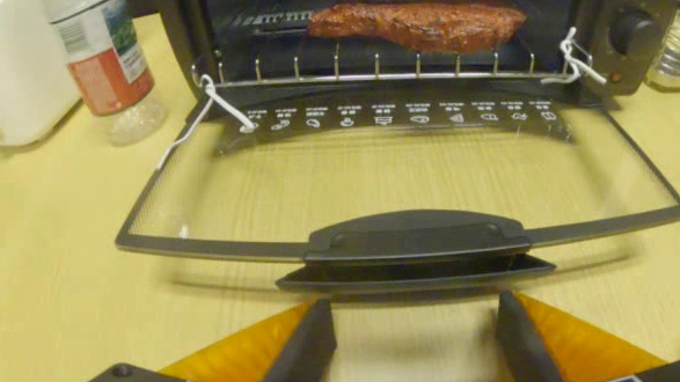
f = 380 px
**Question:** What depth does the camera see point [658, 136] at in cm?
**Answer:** 21.8 cm

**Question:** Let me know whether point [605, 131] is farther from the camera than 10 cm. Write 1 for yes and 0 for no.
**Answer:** 1

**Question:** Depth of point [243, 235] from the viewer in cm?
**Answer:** 21.2 cm

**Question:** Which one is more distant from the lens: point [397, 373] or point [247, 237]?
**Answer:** point [247, 237]

